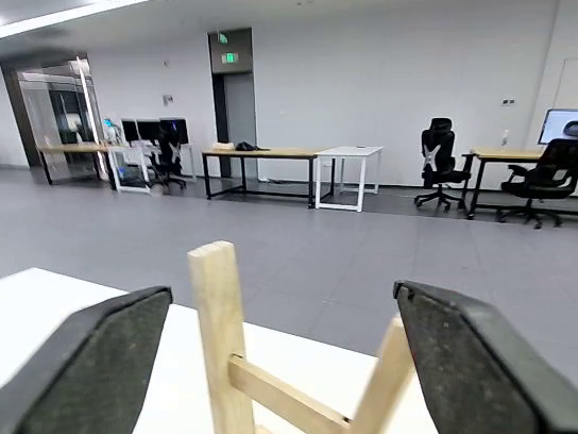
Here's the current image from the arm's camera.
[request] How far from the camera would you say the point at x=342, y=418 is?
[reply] 0.177 m.
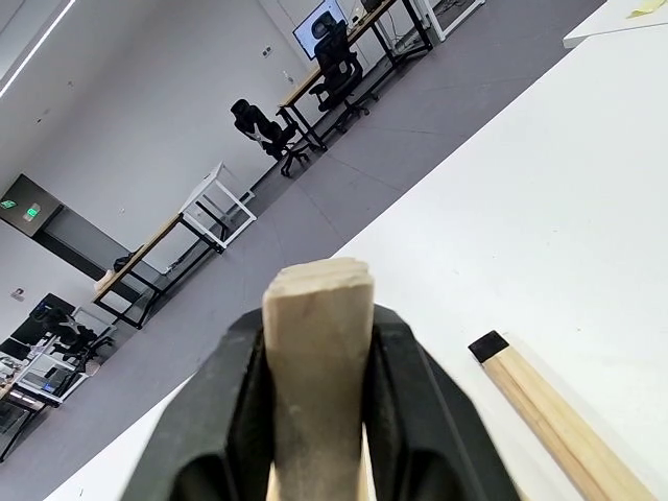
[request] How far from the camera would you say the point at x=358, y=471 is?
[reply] 0.077 m.
